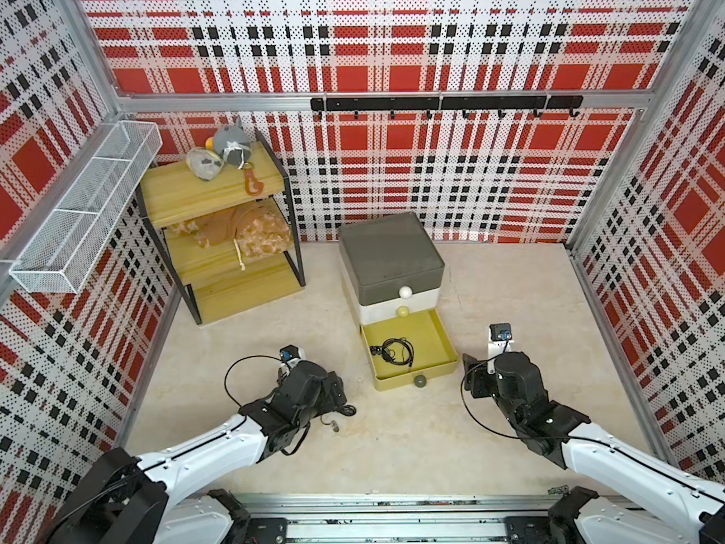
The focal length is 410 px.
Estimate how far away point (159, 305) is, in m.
1.136
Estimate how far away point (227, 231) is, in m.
0.920
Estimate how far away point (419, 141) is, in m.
1.032
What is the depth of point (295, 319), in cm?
107.8
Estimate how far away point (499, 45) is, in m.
0.843
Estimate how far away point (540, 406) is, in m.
0.651
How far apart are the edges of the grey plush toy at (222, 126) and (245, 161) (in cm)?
9.0
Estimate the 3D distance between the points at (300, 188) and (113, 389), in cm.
66.9
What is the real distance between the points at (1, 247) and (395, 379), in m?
0.739
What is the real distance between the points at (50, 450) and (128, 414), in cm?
22.4
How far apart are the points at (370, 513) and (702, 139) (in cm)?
98.5
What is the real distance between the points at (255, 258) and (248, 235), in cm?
7.4
